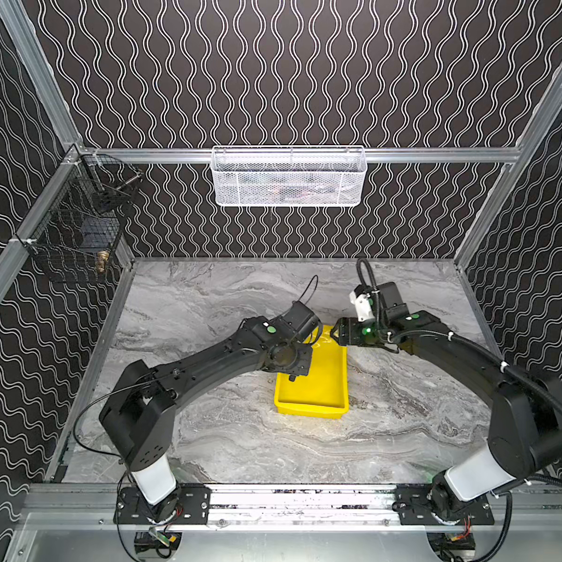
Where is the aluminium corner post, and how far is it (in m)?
(514, 173), 0.972 m
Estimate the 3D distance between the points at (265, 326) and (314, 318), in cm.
11.3
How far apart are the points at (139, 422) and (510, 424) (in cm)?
48.0
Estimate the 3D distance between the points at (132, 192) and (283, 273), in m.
0.527
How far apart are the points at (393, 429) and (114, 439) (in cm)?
66.2
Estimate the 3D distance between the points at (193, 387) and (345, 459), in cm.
50.8
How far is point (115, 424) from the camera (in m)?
0.466
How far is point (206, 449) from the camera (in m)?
0.847
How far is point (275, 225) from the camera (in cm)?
117.0
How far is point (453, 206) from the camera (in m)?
1.099
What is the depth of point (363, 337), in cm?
78.9
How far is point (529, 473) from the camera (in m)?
0.450
